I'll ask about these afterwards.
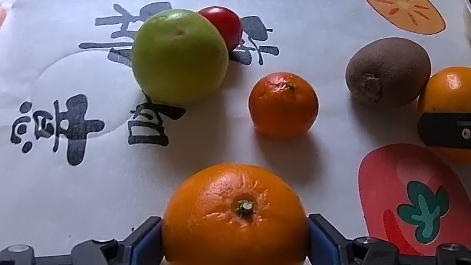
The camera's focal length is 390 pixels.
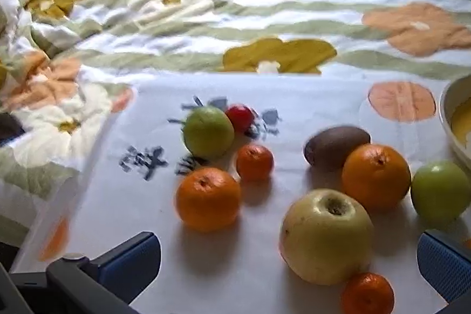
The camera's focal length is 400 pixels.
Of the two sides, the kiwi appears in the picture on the right.
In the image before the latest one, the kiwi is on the right.
